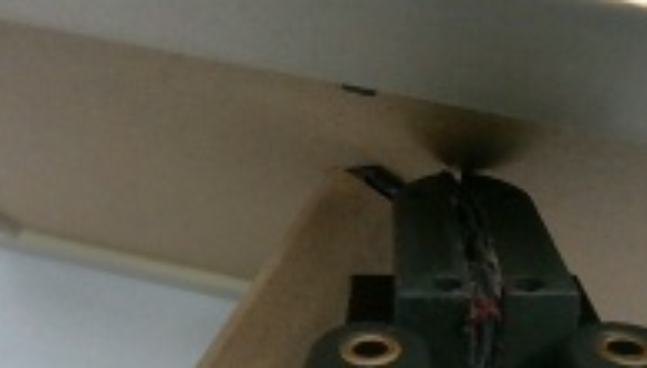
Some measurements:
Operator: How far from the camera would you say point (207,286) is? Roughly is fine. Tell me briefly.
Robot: Estimated at 25 cm.
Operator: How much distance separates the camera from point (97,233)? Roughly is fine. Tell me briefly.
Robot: Estimated at 25 cm.
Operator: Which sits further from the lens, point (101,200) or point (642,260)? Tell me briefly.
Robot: point (101,200)
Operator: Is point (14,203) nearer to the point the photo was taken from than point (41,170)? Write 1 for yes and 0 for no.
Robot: 0
